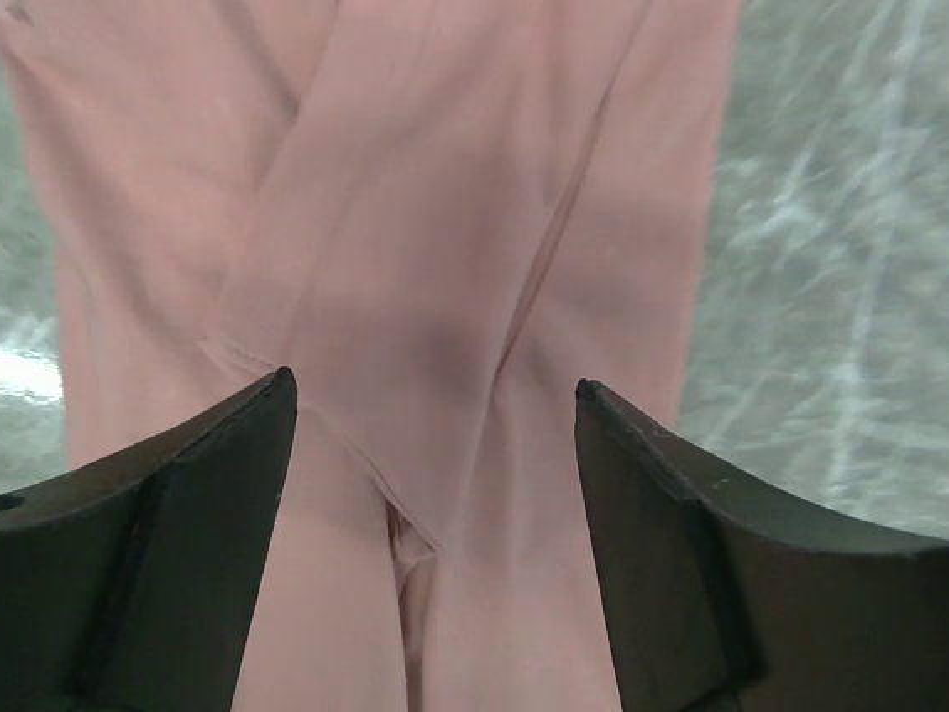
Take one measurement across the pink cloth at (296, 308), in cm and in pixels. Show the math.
True size ≈ 22.2 cm
Endpoints: (59, 308), (691, 308)
Size in the image = 691 - 59 = 632 px
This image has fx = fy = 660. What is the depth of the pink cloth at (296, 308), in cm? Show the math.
Distance = focal length * true size / size in the image = 660 * 22.2 / 632 = 23.2 cm
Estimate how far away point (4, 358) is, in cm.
20.7
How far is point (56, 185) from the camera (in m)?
0.201
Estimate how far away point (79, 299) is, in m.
0.209
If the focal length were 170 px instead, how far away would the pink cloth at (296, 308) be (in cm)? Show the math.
Distance = focal length * true size / size in the image = 170 * 22.2 / 632 = 6.0 cm
